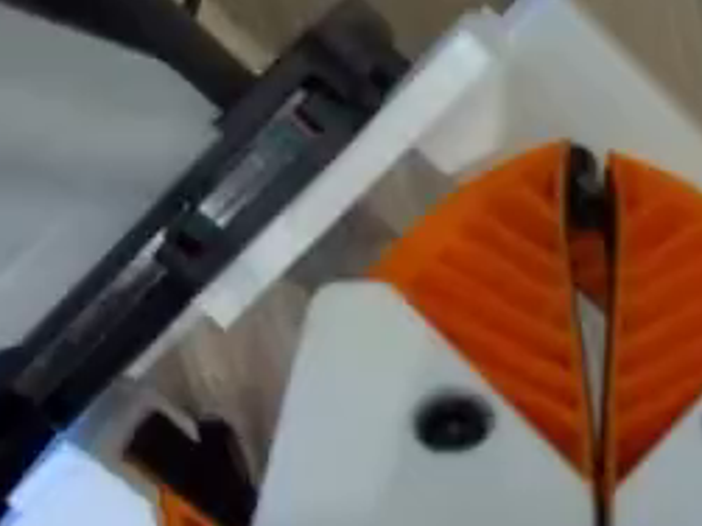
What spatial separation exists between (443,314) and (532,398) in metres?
0.02

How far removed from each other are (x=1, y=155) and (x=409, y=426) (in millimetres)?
71

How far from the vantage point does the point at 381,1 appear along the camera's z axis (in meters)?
0.37

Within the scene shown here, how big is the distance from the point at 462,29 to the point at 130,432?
0.12 m

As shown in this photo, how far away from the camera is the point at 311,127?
185 millimetres

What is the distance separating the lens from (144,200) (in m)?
0.18

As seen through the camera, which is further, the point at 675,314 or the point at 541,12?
the point at 541,12

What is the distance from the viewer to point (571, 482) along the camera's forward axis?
0.13m

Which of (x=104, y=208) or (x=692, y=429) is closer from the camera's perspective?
(x=692, y=429)

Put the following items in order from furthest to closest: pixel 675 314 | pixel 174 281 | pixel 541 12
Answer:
pixel 174 281
pixel 541 12
pixel 675 314

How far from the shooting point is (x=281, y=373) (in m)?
0.44

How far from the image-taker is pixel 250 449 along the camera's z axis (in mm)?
458

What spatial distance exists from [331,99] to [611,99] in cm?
5.1

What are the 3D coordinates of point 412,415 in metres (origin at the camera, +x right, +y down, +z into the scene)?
(0.009, 0.020, 0.142)

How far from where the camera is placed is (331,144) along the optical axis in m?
0.18

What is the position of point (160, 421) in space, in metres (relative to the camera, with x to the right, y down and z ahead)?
(-0.041, 0.035, 0.251)

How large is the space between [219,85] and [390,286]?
0.217 feet

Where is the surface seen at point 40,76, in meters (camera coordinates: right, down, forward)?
(-0.044, -0.027, 0.158)

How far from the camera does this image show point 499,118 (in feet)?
0.61

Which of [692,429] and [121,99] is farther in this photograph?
[121,99]

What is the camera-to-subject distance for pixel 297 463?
5.44 inches

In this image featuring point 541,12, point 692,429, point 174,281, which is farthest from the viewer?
point 174,281
